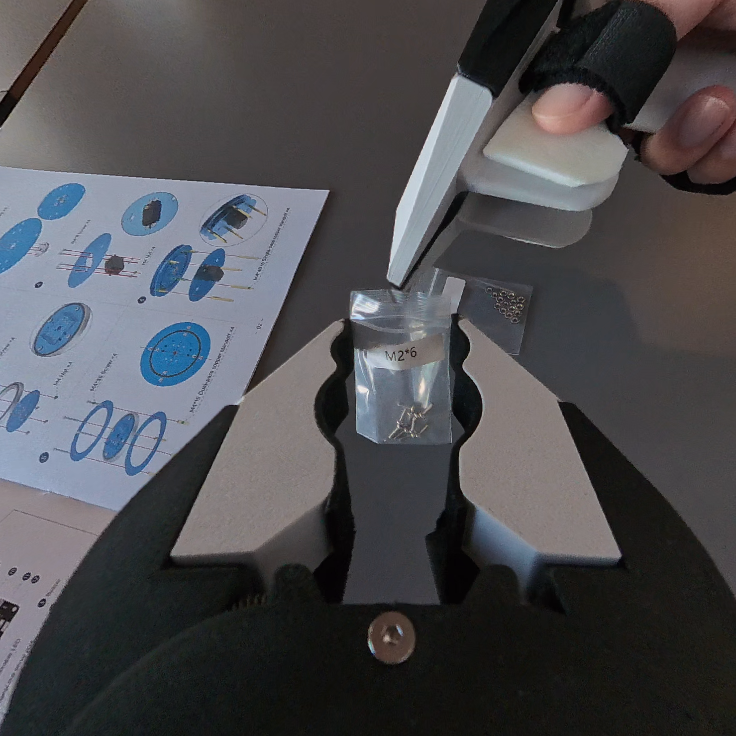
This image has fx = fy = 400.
Tell which is farther away: the surface at column 402, row 419 or the surface at column 72, row 118. Reply in plain English.
the surface at column 72, row 118
How far away from the viewer does the surface at column 296, row 496 sit, in cm? Reply in plain English.
Around 7.5 cm.
Could you work out the distance between the surface at column 72, row 118 and the surface at column 296, row 496, in cm? Reply in plain English.
About 43.7 cm apart.
